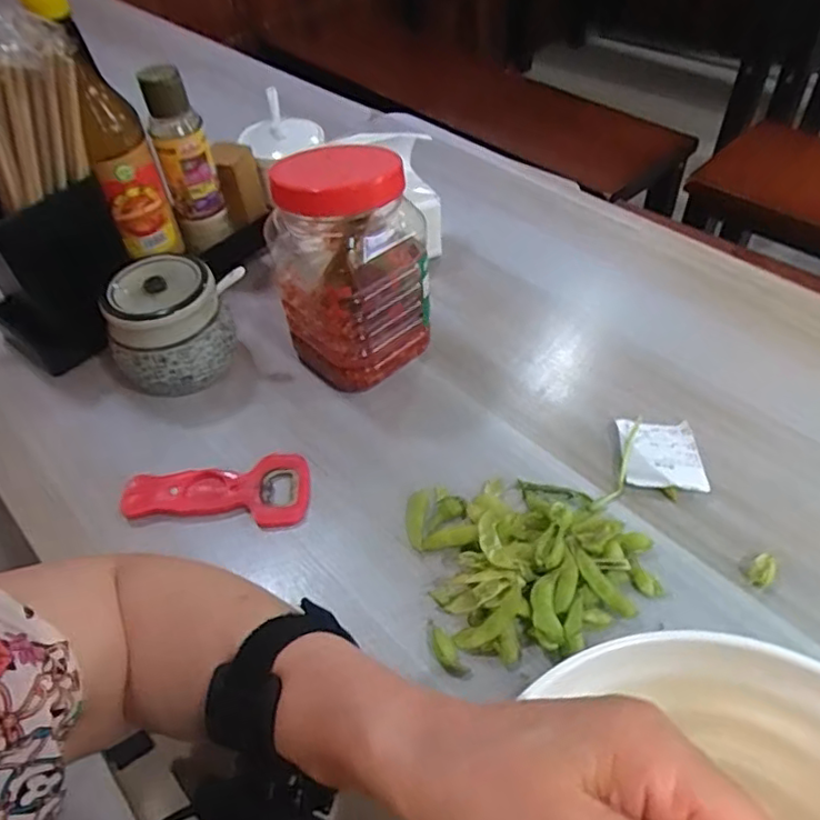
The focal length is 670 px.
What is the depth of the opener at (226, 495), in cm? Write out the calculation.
Opposite edges: (123, 491), (311, 490)
Real size: about 13.0 cm
Size in pixels = sqrt((311 - 123)^2 + (491 - 490)^2) = 188 px
Distance from the camera = focal length * real size / size in pixels = 670 * 13.0 / 188 = 46.3 cm
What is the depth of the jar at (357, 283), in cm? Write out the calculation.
Opposite edges: (325, 145), (380, 383)
Real size: about 18.3 cm
Size in pixels = sqrt((380 - 325)^2 + (383 - 145)^2) = 244 px
Distance from the camera = focal length * real size / size in pixels = 670 * 18.3 / 244 = 50.2 cm
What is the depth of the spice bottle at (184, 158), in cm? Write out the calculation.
Opposite edges: (152, 65), (214, 246)
Real size: about 16.5 cm
Size in pixels = sqrt((214 - 152)^2 + (246 - 65)^2) = 191 px
Distance from the camera = focal length * real size / size in pixels = 670 * 16.5 / 191 = 57.9 cm
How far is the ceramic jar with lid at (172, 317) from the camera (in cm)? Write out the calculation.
Opposite edges: (106, 326), (234, 326)
Real size: about 10.0 cm
Size in pixels = 234 - 106 = 128 px
Distance from the camera = focal length * real size / size in pixels = 670 * 10.0 / 128 = 52.3 cm
